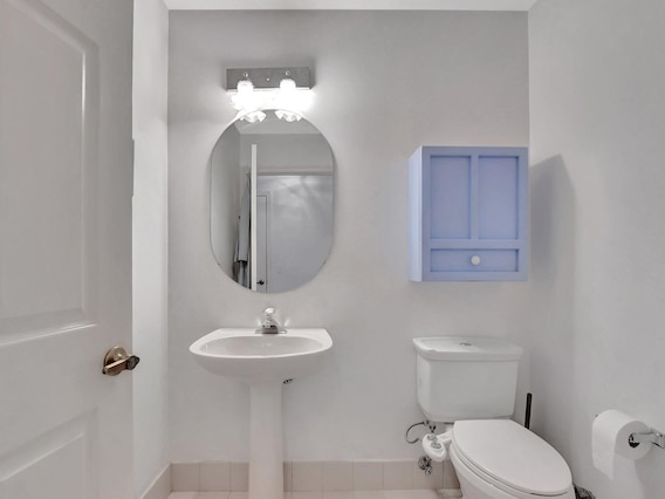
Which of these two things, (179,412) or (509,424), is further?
(179,412)

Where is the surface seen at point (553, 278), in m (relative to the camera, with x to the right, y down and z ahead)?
(1.02, 0.13, 1.90)

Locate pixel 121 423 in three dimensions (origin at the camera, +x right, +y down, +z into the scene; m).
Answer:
(-0.47, 0.39, 0.92)

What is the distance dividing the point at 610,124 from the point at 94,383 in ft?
5.98

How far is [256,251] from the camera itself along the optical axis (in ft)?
6.94

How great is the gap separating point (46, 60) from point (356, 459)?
6.64ft

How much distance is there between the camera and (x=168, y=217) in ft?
6.86

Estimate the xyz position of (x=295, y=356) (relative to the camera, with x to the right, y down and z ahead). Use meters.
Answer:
(-0.15, 0.43, 1.67)

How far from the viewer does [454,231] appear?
1.85 metres

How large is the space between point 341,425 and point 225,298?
2.85 ft

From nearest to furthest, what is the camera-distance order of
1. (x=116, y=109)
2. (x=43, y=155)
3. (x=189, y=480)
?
1. (x=43, y=155)
2. (x=116, y=109)
3. (x=189, y=480)

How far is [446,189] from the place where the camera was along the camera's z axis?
1.86 meters

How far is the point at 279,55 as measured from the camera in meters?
2.10

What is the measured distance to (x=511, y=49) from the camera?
2.10m

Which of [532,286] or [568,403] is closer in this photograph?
[568,403]

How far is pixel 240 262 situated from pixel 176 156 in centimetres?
63

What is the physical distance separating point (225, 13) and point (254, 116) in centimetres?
54

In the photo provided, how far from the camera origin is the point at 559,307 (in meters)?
1.85

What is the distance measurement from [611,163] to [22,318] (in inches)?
71.5

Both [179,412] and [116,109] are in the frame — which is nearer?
[116,109]

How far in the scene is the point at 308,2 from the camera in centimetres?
204

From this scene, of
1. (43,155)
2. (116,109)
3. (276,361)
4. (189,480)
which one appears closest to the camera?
(43,155)

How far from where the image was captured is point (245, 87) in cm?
202
